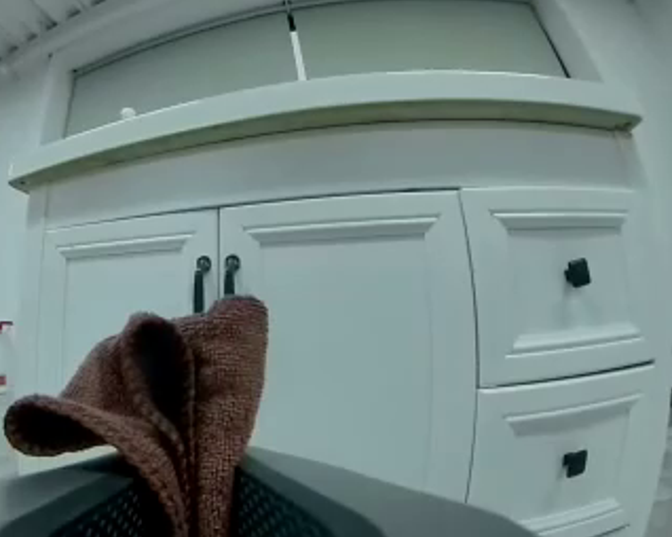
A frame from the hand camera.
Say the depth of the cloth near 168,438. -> Maybe 2.8 inches.
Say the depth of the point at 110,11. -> Maybe 61.1 inches.
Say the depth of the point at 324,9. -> Maybe 73.8 inches.
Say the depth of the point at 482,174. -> Maybe 16.1 inches.
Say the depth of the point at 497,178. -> Maybe 16.1 inches.
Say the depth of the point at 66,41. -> Maybe 61.1 inches.
